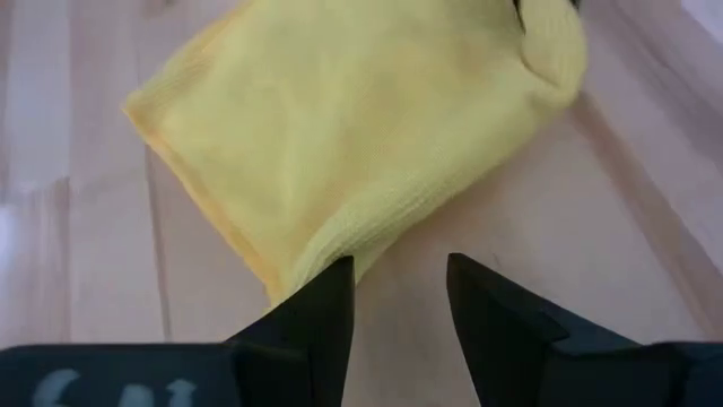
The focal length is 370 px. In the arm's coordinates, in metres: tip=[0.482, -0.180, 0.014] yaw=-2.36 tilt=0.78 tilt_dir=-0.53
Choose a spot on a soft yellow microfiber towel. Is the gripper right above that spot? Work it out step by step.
Soft yellow microfiber towel: at (337, 107)
Spot straight below the gripper: (405, 280)
Offset right in the image ≈ -0.021 m
Offset up in the image ≈ 0.063 m
Image right, in the arm's axes = (cos(yaw), sin(yaw)) = (cos(-2.36), sin(-2.36)) = (-0.710, -0.704)
Image up, in the arm's axes = (-sin(yaw), cos(yaw)) = (0.704, -0.710)
Move = offset right × image right + offset up × image up = -0.021 × (-0.710, -0.704) + 0.063 × (0.704, -0.710) = (0.059, -0.030) m
New position = tip + move = (0.482, -0.180) + (0.059, -0.030) = (0.541, -0.210) m
Distance to move = √(0.059² + (-0.030)²) = 0.066 m
Lined up (within 0.02 m)? 0.066 ≥ 0.02, so no
